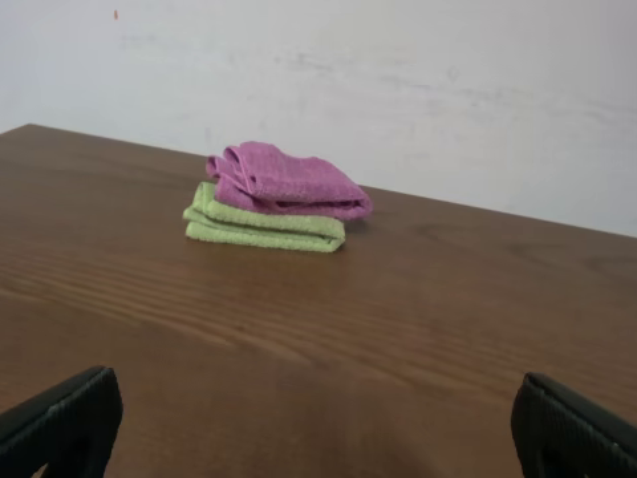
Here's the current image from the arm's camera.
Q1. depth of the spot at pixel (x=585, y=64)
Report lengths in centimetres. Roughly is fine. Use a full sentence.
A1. The scene depth at the spot at pixel (x=585, y=64) is 54 cm.

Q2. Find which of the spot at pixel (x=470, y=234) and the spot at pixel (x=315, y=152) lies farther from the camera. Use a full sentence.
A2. Between the spot at pixel (x=470, y=234) and the spot at pixel (x=315, y=152), the greater distance from the camera belongs to the spot at pixel (x=315, y=152).

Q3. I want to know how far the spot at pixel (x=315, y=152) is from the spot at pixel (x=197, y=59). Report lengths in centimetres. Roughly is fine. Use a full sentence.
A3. Between the spot at pixel (x=315, y=152) and the spot at pixel (x=197, y=59), the distance is 21 cm.

